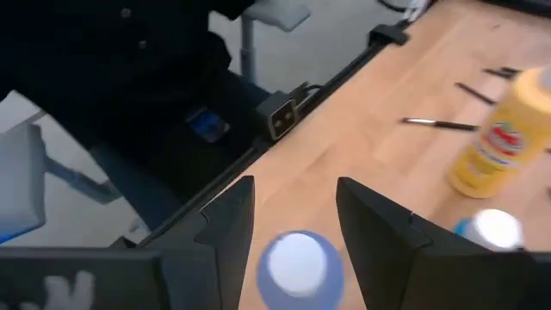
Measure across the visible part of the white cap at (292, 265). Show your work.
Actual size ≈ 2.7 cm
Endpoints: (268, 265), (326, 265)
Size in the image = 326 − 268 = 58 px
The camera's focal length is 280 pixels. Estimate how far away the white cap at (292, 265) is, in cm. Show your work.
Distance from the camera = focal length × actual size / size in the image = 280 × 2.7 / 58 = 13.0 cm
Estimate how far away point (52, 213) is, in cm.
121.1
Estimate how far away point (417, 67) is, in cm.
40.9
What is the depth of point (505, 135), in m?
0.219
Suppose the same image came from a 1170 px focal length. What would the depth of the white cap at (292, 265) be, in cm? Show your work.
Distance from the camera = focal length × actual size / size in the image = 1170 × 2.7 / 58 = 54.5 cm
